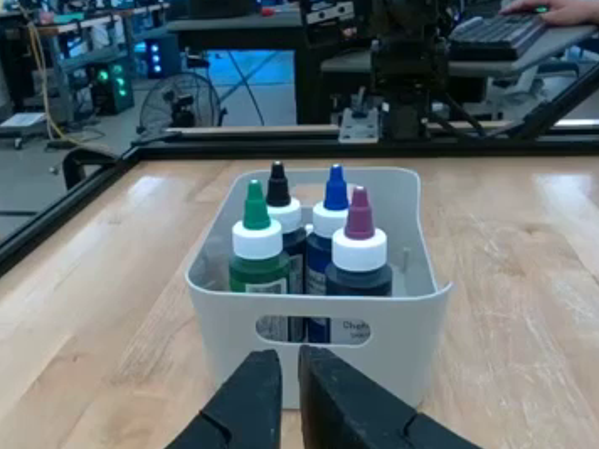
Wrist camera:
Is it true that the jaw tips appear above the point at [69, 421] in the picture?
Yes.
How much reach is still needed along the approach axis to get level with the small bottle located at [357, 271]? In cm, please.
16.8 centimetres.
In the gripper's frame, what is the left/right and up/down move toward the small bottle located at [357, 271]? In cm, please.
Right 5.4 centimetres, down 4.3 centimetres.
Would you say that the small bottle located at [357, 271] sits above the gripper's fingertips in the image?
Yes.
